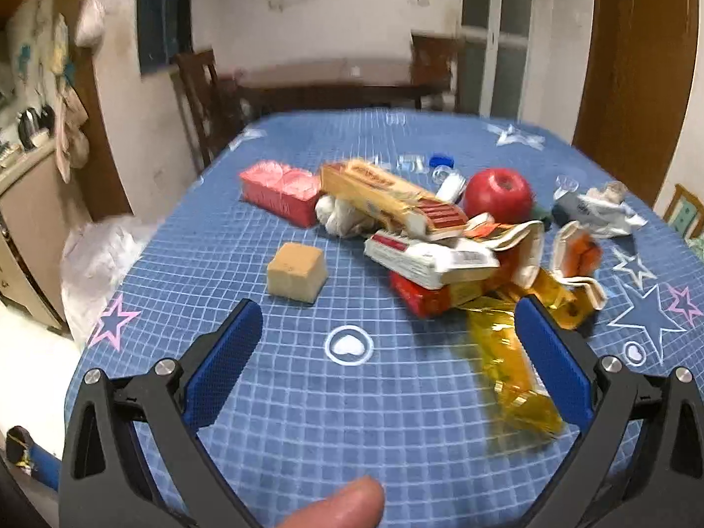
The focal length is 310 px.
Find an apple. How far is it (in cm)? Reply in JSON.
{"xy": [501, 193], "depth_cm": 29.5}
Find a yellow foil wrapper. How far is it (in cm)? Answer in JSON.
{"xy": [525, 403], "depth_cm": 13.8}
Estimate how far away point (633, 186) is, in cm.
160.1
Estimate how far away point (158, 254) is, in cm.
27.4
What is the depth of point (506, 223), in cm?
29.5
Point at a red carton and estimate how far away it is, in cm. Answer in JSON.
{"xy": [286, 191], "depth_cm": 32.7}
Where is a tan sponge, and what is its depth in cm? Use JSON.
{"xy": [297, 273], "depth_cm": 23.0}
